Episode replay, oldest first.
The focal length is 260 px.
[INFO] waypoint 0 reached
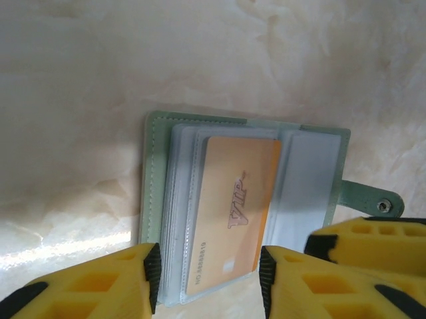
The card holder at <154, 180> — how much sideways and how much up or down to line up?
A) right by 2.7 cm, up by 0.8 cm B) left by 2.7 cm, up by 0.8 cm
B

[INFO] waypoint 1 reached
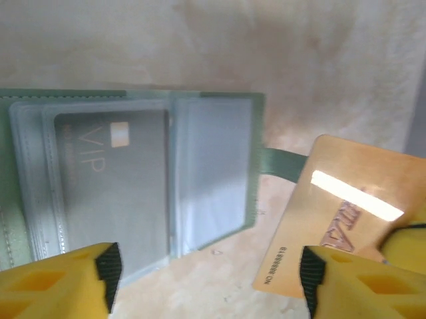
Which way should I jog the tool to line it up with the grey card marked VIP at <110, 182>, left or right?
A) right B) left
B

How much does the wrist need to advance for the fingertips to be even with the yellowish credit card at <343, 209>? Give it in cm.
2.3 cm

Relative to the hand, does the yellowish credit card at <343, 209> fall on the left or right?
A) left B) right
B

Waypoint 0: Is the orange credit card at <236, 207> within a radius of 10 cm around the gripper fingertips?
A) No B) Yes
B

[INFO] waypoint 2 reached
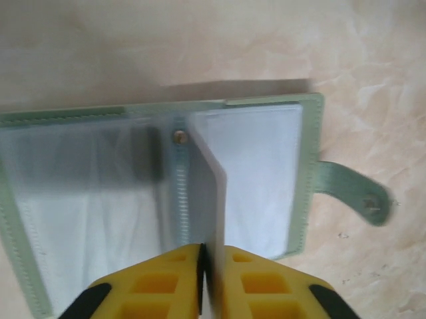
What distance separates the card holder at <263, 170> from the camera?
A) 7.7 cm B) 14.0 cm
B

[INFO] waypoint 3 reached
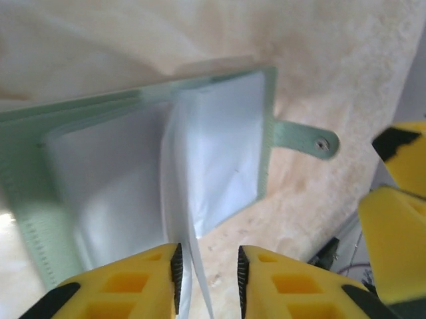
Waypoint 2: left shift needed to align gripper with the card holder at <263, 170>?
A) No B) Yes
A

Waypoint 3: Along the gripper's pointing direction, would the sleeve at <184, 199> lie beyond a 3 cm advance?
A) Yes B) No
A

